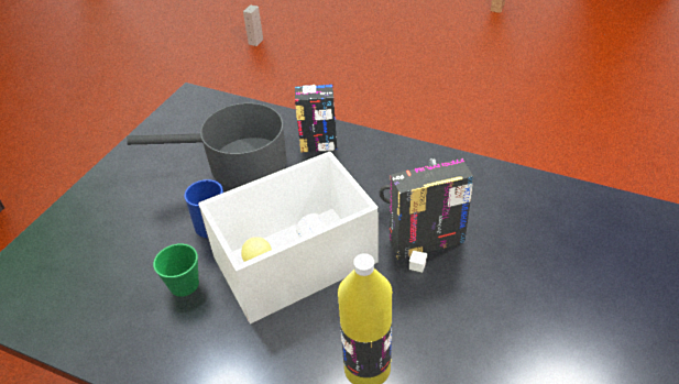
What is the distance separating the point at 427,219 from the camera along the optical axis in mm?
1289

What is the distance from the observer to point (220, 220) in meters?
1.31

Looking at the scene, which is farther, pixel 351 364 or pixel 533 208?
pixel 533 208

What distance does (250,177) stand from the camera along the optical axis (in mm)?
1516

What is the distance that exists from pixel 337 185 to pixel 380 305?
1.453 ft

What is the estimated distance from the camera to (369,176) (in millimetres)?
1549

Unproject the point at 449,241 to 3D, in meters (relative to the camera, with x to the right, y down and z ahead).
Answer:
(0.242, 0.109, 1.360)

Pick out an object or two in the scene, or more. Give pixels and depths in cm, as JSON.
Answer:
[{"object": "box", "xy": [429, 207], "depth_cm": 126.5}, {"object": "bottle", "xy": [365, 325], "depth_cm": 100.1}, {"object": "cup", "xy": [178, 264], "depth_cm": 133.9}]

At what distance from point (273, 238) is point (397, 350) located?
394mm

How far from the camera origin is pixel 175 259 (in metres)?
1.33

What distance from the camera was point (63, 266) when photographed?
139.1 cm

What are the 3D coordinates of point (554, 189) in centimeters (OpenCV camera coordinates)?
(52.1, -0.5, 148.4)

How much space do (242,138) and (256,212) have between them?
1.235ft

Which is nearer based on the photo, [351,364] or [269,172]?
[351,364]

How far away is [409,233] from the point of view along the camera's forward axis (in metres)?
1.31

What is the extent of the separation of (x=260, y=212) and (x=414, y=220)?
336 mm

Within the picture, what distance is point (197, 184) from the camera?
141.3 centimetres
